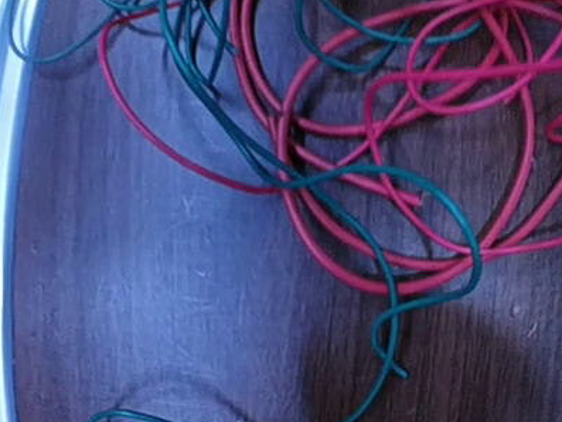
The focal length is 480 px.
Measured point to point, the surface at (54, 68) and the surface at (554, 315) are 7.0 inches apart.
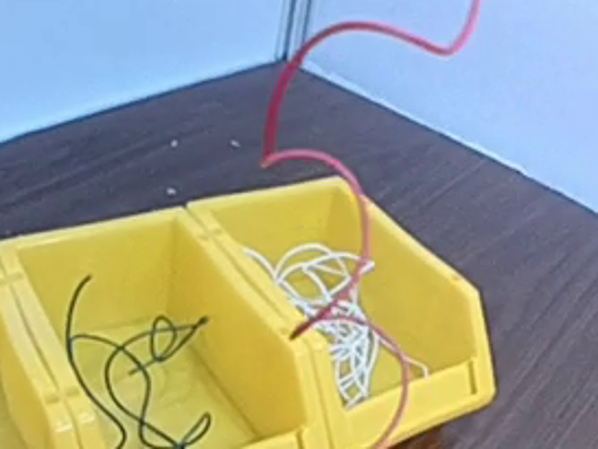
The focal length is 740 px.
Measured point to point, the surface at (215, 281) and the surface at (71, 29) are 15.6 inches apart.
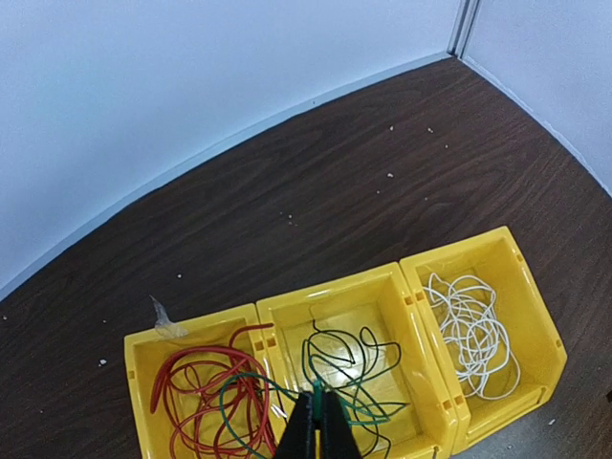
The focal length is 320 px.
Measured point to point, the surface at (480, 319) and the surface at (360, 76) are 16.4 inches apart.
